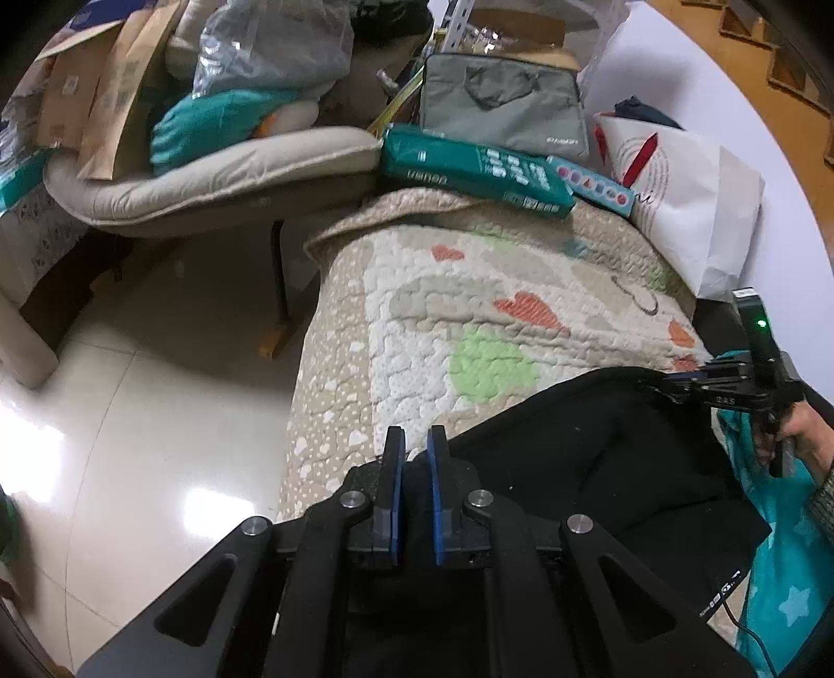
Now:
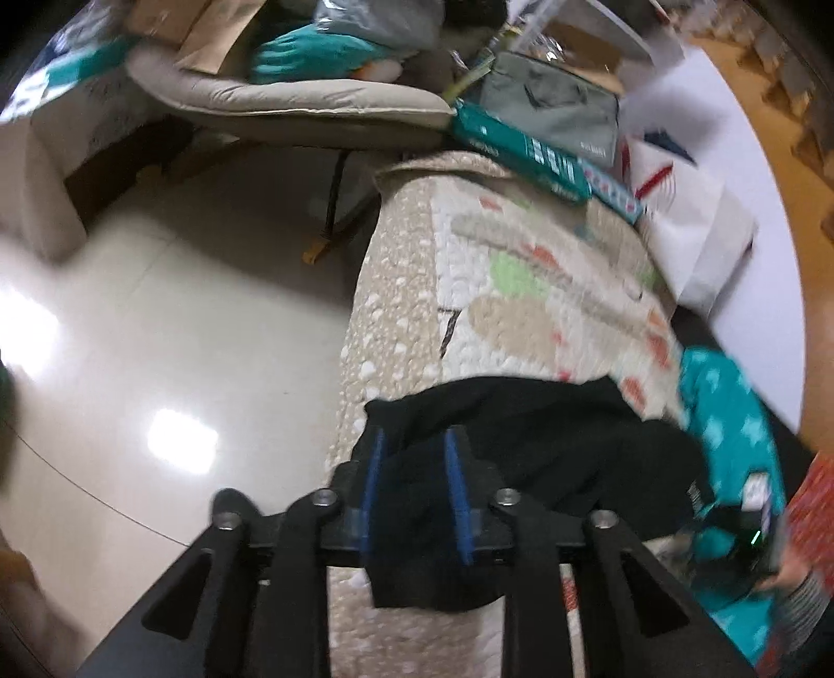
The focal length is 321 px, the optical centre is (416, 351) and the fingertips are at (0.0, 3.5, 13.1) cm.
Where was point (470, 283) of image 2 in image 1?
[421, 400]
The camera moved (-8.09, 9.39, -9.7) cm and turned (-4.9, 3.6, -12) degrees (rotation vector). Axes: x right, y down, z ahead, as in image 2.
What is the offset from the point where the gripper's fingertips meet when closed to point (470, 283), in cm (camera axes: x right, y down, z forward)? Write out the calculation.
In image 1: (421, 400)
Lens distortion: small
Corrected for the turn = (421, 400) rotated by (4.9, -3.6, 12) degrees = (394, 370)
Disparity in y = 370 − 283 = 87 px
Pixels from centre = 370 − 351 = 19 px
Depth = (focal length × move down − pixels from centre × move ahead) / disparity = (321 × 9.39 − 19 × (-9.7)) / 87 = (3014.19 − (-184.3)) / 87 = 3198.49 / 87 = 36.8 cm
Right of the camera ≈ 6.3 cm
Down from the camera ≈ -7.9 cm
Offset = (right, down, depth) − fingertips = (6.3, -7.9, 36.8) − (0.0, 3.5, 13.1) = (6.3, -11.4, 23.7) cm
Would closing now pinch that exact spot? no
